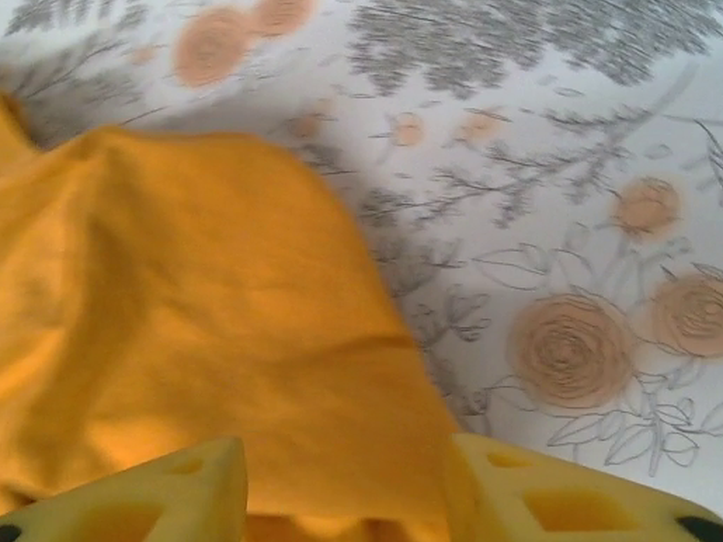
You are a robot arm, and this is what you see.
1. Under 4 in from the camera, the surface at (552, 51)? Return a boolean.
False
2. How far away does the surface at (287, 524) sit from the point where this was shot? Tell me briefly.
Estimated at 5.7 in.
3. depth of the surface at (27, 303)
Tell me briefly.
That's 5.9 in.
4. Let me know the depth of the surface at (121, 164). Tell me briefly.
I'd estimate 6.8 in.
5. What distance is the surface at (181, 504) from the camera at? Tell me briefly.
Close to 2.7 in.
